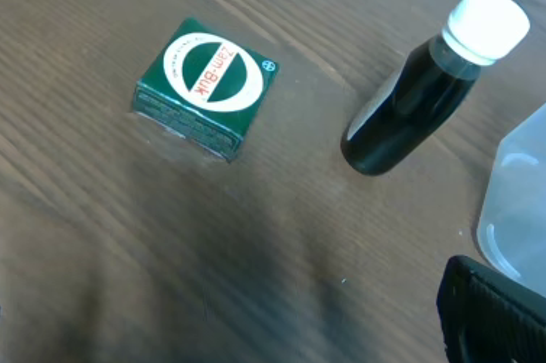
Q: Turning the photo upside down by spinning it 180 degrees, on which side would the white cap located at 487,26 appear, left or right?
a. right b. left
A: b.
Q: If the robot grabbed at the view's centre and missed the white cap located at 487,26, on which side of the white cap located at 487,26 did that attempt land, right or left?
a. left b. right
A: a.
